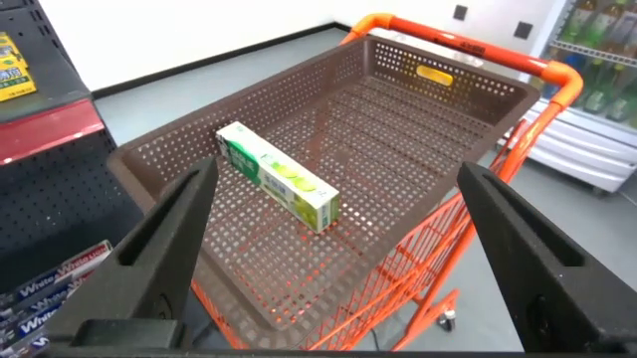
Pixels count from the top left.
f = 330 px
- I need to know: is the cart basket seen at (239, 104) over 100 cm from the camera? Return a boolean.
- False
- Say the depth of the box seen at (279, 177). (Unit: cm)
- About 40.8 cm
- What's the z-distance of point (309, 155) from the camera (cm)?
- About 50.7 cm
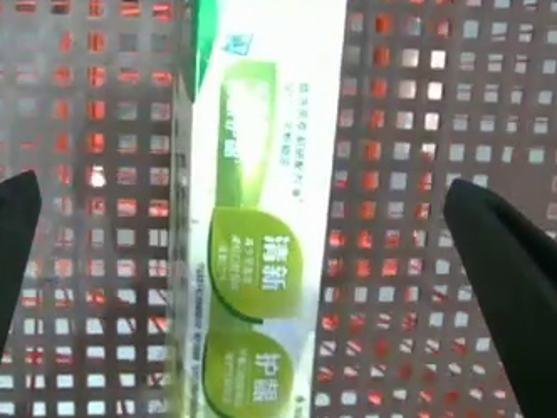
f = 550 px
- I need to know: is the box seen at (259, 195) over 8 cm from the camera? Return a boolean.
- True
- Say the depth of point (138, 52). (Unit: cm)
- About 18.1 cm
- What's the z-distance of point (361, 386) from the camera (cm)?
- About 22.7 cm
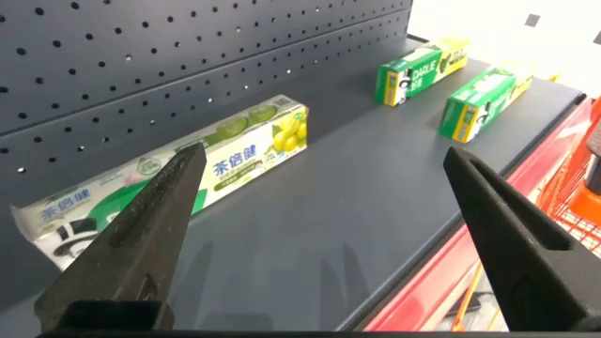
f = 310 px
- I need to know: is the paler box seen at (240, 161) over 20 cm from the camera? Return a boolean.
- True
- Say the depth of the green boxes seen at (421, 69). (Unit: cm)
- About 39.7 cm
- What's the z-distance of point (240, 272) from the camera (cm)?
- About 22.4 cm
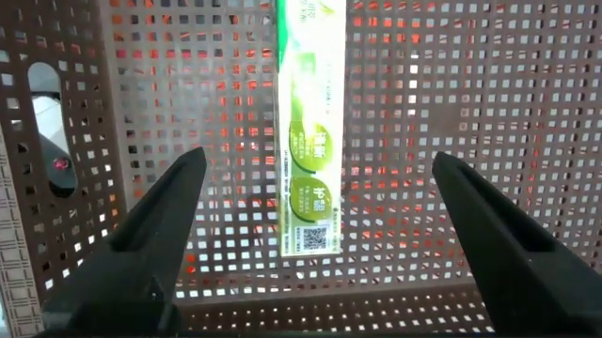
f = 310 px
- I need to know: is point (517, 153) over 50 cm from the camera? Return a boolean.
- False
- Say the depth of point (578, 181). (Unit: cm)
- About 26.8 cm
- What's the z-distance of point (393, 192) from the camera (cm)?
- About 25.2 cm
